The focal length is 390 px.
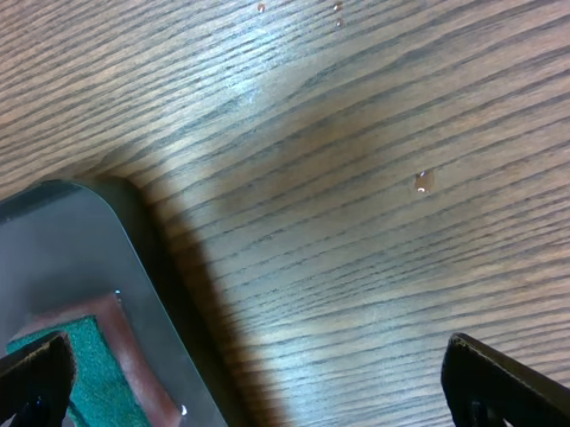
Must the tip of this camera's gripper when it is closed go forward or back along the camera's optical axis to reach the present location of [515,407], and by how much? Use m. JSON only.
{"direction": "back", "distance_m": 0.022}

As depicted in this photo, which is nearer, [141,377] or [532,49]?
[532,49]

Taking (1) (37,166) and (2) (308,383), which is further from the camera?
(2) (308,383)

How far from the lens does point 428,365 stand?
21.8 cm

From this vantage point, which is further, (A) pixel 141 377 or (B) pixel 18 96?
(A) pixel 141 377

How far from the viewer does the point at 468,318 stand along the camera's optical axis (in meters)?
0.21

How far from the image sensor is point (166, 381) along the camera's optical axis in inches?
8.81

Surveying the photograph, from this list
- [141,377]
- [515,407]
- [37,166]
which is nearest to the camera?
[515,407]

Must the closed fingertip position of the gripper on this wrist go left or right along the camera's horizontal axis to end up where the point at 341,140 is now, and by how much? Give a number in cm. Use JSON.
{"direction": "right", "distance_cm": 3.3}

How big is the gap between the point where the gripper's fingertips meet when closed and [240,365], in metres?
0.14

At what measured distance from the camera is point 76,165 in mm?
188

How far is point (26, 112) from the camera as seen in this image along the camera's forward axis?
0.590 ft

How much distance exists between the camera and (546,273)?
0.20 metres

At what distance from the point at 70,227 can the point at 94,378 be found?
81 millimetres

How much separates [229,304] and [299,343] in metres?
0.04

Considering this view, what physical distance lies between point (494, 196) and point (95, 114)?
0.640ft

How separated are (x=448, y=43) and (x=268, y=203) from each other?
10.6 cm

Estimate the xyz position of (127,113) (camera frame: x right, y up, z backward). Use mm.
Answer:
(-76, 48, -180)

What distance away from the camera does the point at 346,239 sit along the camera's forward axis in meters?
0.20

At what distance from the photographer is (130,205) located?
0.18m

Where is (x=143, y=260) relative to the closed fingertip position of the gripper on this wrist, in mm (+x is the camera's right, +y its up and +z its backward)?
(-59, 13, -81)

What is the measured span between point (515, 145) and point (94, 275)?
220 mm

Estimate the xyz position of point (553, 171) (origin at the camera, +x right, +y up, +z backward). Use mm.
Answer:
(123, 19, -185)

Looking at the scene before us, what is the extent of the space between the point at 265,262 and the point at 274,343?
0.05m

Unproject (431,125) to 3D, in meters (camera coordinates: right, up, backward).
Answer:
(0.066, 0.040, -0.180)

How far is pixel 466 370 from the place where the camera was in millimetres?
88

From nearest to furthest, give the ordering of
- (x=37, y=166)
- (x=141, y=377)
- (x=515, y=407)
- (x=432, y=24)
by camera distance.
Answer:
(x=515, y=407) → (x=432, y=24) → (x=37, y=166) → (x=141, y=377)
